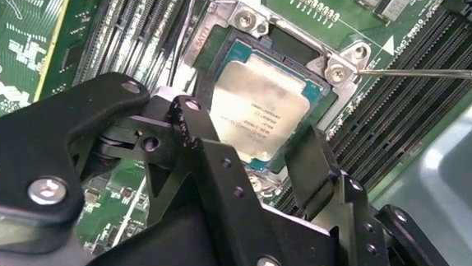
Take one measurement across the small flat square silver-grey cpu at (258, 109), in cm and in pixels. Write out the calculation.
Real size ~ 4.5 cm
Opposite edges: (214, 85), (296, 131)
Apparent size = sqrt((296 - 214)**2 + (131 - 85)**2) = 94 px
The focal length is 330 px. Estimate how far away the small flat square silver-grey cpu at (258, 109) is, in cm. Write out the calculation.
Depth = focal length * real size / apparent size = 330 * 4.5 / 94 = 15.8 cm
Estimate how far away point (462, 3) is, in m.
0.12
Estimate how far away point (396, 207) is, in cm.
11.6
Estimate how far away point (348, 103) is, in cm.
15.7
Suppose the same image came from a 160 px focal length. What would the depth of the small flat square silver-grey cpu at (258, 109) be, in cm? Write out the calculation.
Depth = focal length * real size / apparent size = 160 * 4.5 / 94 = 7.7 cm
